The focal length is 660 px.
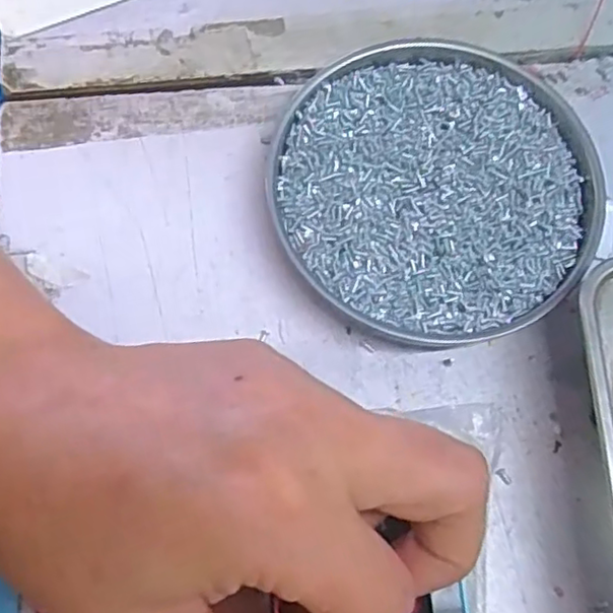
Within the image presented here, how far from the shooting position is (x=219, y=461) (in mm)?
144

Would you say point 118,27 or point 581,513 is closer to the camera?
point 581,513

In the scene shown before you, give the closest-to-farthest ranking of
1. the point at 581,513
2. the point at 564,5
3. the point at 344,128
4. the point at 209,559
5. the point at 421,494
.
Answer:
the point at 209,559 → the point at 421,494 → the point at 581,513 → the point at 344,128 → the point at 564,5

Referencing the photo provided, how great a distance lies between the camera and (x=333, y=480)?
0.15 m

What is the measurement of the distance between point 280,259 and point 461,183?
84 millimetres

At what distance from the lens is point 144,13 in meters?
0.32

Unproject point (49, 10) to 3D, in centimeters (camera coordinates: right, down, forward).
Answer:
(-12.3, -14.2, 31.7)

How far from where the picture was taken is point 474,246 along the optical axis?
275mm

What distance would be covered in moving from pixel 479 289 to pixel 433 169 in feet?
0.19

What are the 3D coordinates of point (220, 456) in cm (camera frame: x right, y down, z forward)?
(-1.9, 3.3, 14.5)

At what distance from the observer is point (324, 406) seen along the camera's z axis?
16.0 centimetres

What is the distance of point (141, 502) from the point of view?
0.14 metres

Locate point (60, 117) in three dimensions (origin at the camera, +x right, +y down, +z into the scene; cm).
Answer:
(-11.4, -8.7, 30.6)

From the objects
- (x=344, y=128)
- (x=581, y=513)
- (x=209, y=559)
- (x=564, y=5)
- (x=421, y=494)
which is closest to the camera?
(x=209, y=559)

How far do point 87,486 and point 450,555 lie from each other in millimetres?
93

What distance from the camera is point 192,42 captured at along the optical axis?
1.033ft

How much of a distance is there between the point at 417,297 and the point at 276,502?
0.480 ft

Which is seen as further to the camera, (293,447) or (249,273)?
(249,273)

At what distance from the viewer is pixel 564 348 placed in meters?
0.27

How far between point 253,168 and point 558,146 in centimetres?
13.4

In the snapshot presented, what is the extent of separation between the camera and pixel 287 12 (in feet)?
1.06

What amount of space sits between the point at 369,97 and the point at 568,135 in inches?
3.47

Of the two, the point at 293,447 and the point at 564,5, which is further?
the point at 564,5
